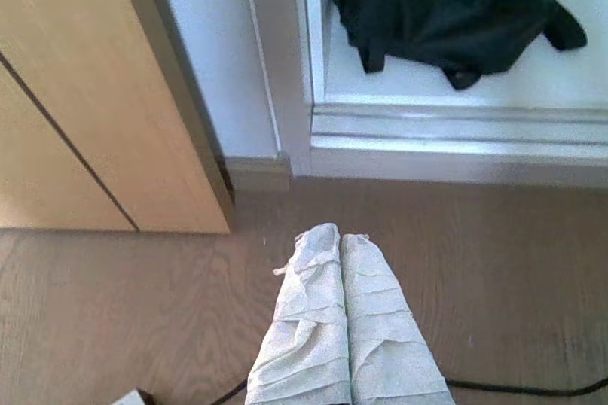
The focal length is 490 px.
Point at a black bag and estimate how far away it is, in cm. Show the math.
Location: (459, 28)
Edge pixels: (348, 38), (585, 38)
Apparent span = 585 - 348 = 237 px
Actual span ≈ 38.1 cm
Distance = focal length × actual span / apparent span = 490 × 38.1 / 237 = 78.8 cm
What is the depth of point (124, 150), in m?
0.579
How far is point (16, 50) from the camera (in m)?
0.451
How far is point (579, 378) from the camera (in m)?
0.646
